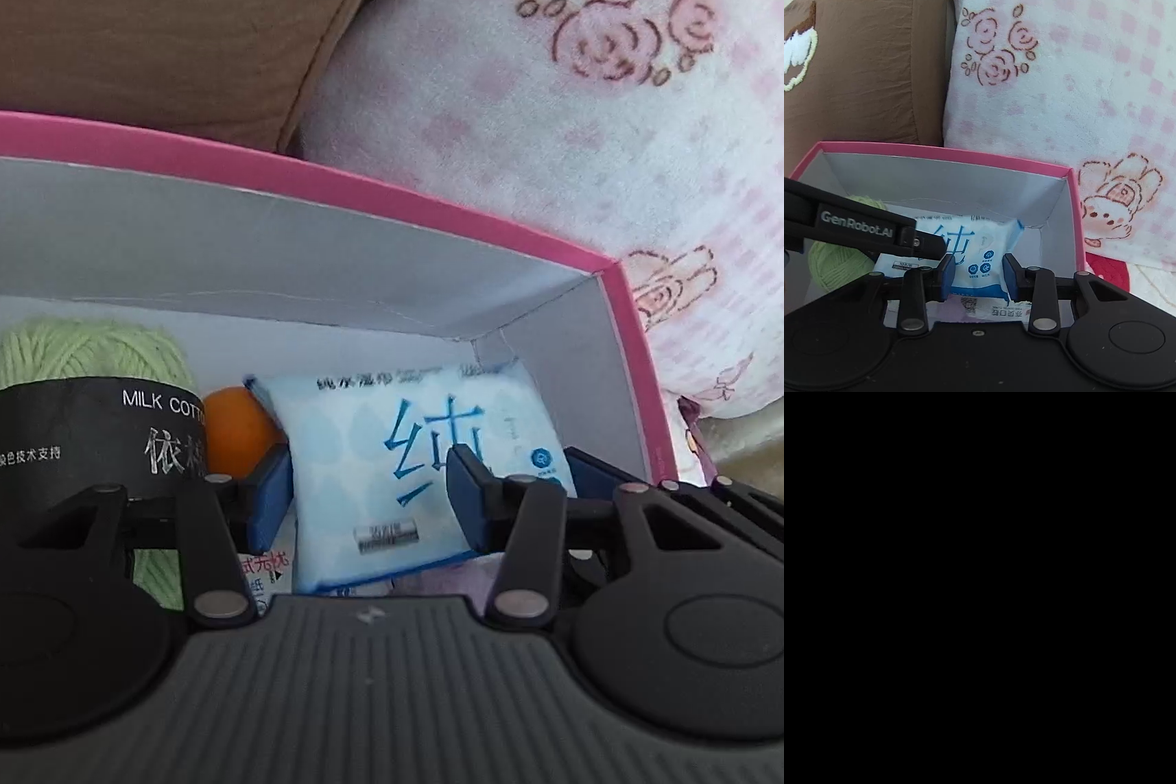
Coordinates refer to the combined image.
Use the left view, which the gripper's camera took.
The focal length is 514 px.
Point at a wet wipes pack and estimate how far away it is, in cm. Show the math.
Pixel: (419, 462)
Opposite edges: (403, 372), (439, 564)
Span in pixels = √((439 - 403)² + (564 - 372)²) = 195 px
Actual span ≈ 6.1 cm
Depth = focal length × actual span / span in pixels = 514 × 6.1 / 195 = 16.1 cm
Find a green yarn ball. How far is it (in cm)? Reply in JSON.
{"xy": [82, 366], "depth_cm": 12.5}
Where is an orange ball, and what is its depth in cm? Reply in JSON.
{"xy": [236, 431], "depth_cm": 17.5}
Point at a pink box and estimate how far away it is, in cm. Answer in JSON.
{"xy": [253, 164], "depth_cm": 13.5}
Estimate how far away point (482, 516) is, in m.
0.107
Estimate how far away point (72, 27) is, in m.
0.094
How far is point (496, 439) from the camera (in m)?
0.164
